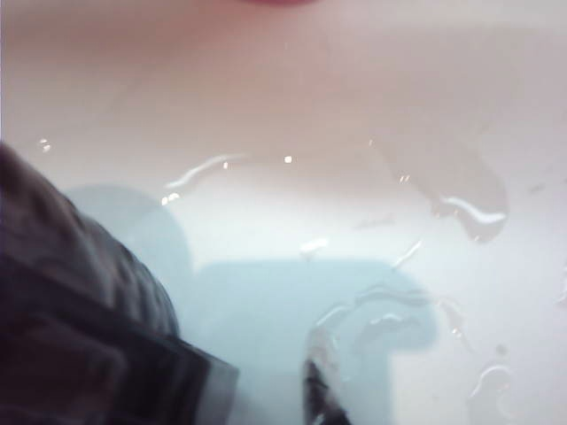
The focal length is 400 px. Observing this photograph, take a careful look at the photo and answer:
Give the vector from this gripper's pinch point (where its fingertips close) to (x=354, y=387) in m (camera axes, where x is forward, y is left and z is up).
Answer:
(0.026, -0.029, -0.016)

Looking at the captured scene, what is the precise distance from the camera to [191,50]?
7.25 inches

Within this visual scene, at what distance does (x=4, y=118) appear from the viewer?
0.578ft

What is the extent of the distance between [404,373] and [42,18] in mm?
229

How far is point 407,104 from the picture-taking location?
0.532ft

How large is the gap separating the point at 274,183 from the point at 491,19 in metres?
0.122

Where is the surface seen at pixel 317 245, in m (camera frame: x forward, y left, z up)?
(0.141, -0.010, -0.012)

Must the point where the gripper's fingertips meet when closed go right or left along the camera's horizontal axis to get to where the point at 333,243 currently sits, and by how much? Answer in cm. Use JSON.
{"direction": "right", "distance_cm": 2.5}

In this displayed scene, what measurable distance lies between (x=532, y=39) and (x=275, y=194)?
128mm

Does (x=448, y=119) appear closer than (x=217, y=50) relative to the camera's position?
Yes

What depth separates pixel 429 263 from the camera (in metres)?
0.135

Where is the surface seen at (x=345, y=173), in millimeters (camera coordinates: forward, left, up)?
(152, -21, 14)

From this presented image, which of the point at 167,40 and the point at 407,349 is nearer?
the point at 407,349

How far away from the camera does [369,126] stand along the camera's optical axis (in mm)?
159

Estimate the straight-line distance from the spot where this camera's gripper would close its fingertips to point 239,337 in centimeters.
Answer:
3.5

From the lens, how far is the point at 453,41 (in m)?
0.174

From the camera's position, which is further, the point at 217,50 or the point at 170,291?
the point at 217,50

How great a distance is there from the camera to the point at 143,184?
157mm

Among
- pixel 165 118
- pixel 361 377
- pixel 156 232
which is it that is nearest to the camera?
pixel 361 377

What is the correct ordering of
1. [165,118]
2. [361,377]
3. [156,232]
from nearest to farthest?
[361,377] < [156,232] < [165,118]

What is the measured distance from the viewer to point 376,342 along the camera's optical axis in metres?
0.126

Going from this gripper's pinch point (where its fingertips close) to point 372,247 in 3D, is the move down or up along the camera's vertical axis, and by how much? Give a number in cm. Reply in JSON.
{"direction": "up", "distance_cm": 2.5}

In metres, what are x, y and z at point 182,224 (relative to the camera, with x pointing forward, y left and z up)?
(0.148, 0.039, -0.005)

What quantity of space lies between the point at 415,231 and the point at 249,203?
60 mm

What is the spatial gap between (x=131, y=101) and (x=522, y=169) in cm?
15.8

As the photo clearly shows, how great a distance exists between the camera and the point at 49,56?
19.0 cm

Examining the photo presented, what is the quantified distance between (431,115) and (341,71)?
0.138ft
